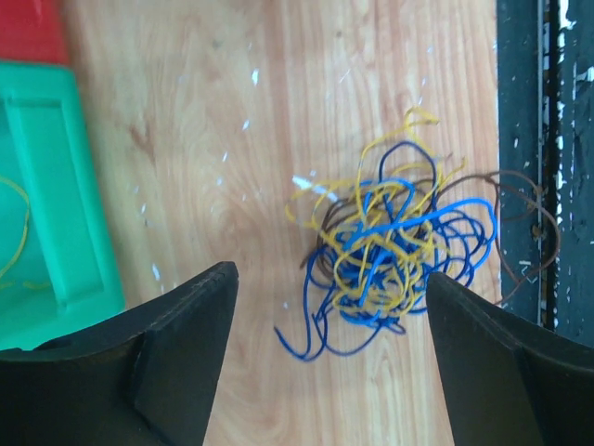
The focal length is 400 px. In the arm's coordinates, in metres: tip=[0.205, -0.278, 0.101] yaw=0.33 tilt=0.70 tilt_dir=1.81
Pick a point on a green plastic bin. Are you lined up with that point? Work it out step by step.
Green plastic bin: at (5, 101)
Where the gripper would land if lowered straight down: (321, 230)
Offset right in the image ≈ -0.135 m
Offset up in the image ≈ 0.064 m
Image right, in the arm's axes = (cos(yaw), sin(yaw)) = (cos(0.33), sin(0.33)) = (0.946, 0.324)
Image up, in the arm's axes = (-sin(yaw), cos(yaw)) = (-0.324, 0.946)
Move = offset right · image right + offset up · image up = -0.135 · (0.946, 0.324) + 0.064 · (-0.324, 0.946) = (-0.148, 0.017) m
Goal = tip + move = (0.205, -0.278) + (-0.148, 0.017) = (0.057, -0.261) m
Distance to move = √((-0.148)² + 0.017²) = 0.149 m
Lined up (within 0.02 m)? 0.149 ≥ 0.02, so no
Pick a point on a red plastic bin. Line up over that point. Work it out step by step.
Red plastic bin: at (9, 30)
Where the gripper would land if lowered straight down: (321, 230)
Offset right in the image ≈ -0.130 m
Offset up in the image ≈ 0.092 m
Image right, in the arm's axes = (cos(yaw), sin(yaw)) = (cos(0.33), sin(0.33)) = (0.946, 0.324)
Image up, in the arm's axes = (-sin(yaw), cos(yaw)) = (-0.324, 0.946)
Move = offset right · image right + offset up · image up = -0.130 · (0.946, 0.324) + 0.092 · (-0.324, 0.946) = (-0.153, 0.045) m
Goal = tip + move = (0.205, -0.278) + (-0.153, 0.045) = (0.052, -0.233) m
Distance to move = √((-0.153)² + 0.045²) = 0.159 m
Lined up before moving (within 0.02 m)? 0.159 ≥ 0.02, so no
